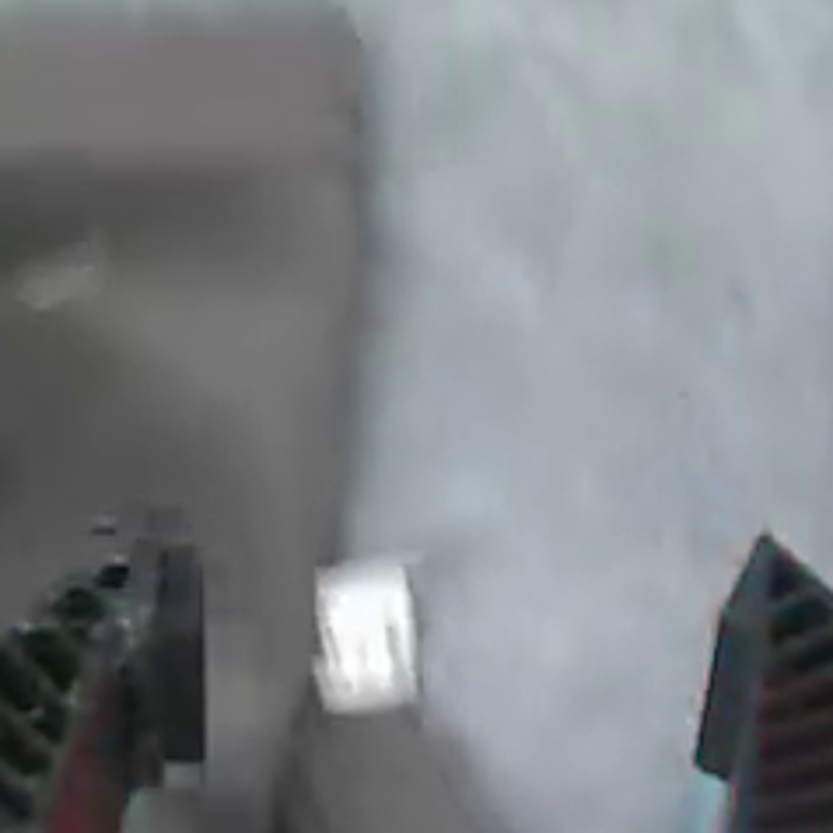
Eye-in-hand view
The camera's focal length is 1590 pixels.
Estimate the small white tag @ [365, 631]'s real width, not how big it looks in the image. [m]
0.013
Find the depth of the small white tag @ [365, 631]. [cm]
20.9
